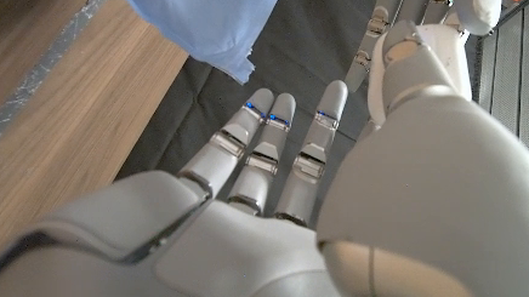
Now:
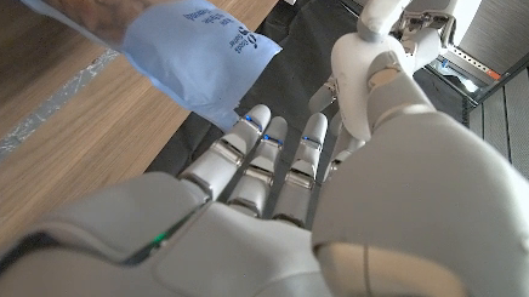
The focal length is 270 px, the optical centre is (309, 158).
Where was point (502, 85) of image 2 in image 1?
[522, 7]
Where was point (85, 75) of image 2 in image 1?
[81, 18]
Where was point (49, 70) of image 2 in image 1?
[43, 16]
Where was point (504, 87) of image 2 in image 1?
[523, 10]
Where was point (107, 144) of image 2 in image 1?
[113, 91]
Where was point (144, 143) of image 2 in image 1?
[149, 87]
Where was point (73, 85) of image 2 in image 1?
[71, 30]
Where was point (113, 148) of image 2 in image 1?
[120, 95]
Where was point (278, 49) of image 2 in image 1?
out of view
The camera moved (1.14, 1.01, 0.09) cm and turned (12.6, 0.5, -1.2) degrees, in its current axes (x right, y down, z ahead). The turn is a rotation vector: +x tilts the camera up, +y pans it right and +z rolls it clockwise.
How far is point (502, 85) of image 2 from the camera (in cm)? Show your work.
Same point in image 1: (522, 7)
Lens distortion: small, but non-square pixels can throw off triangulation
Depth ≈ 223.6 cm
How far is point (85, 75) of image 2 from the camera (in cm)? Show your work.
Same point in image 1: (81, 18)
Lens distortion: small, but non-square pixels can throw off triangulation
Depth ≈ 28.9 cm
